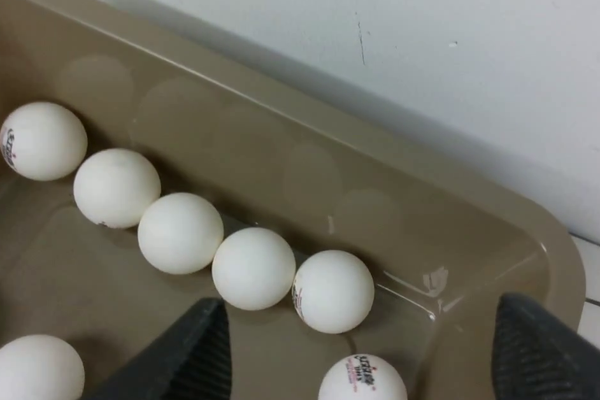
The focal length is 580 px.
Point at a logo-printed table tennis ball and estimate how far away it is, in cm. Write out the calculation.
Location: (44, 141)
Edge pixels: (27, 104), (58, 177)
Span in the image = sqrt((58 - 27)^2 + (177 - 104)^2) = 79 px
Real span ≈ 3.8 cm
Depth = focal length * real span / span in the image = 580 * 3.8 / 79 = 27.9 cm
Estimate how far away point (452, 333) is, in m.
0.282
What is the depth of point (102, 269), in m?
0.291
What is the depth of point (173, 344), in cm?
9.5
